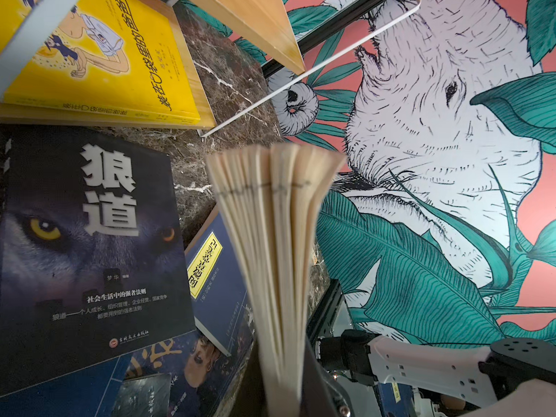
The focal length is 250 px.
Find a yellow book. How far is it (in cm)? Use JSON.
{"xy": [107, 65], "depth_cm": 25.5}
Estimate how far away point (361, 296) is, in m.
0.83
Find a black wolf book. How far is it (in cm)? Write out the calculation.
Location: (92, 280)
Edge pixels: (92, 364), (103, 134)
Size in the image = sqrt((103 - 92)**2 + (364 - 134)**2) = 230 px
Physical size ~ 20.6 cm
Distance from the camera = focal length * physical size / size in the image = 250 * 20.6 / 230 = 22.4 cm
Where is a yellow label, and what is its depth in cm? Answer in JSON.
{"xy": [199, 270], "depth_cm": 32.3}
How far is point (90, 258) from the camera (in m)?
0.21
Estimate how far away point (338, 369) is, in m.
0.53
